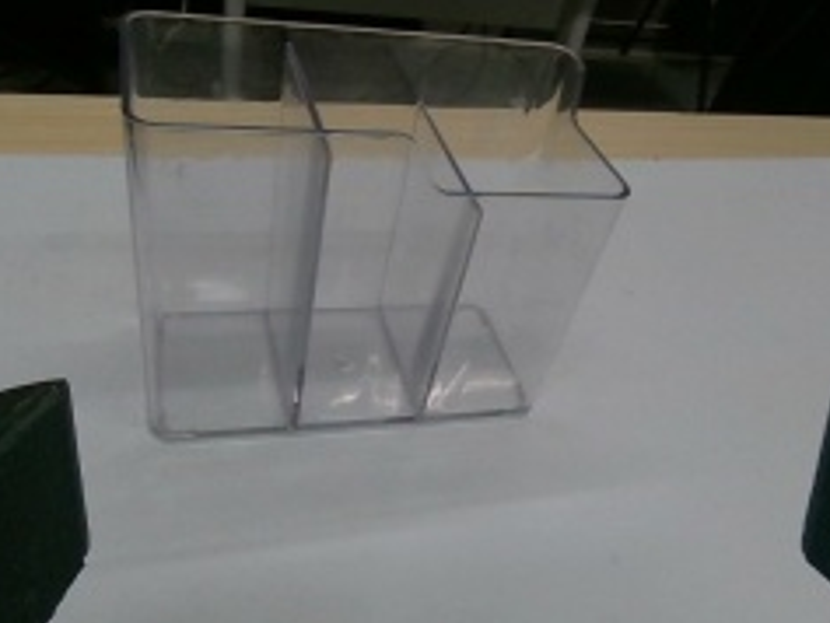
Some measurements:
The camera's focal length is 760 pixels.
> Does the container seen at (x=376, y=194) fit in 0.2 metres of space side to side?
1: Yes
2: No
1: Yes
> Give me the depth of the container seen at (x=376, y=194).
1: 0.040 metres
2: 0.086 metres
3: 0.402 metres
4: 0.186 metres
4: 0.186 metres
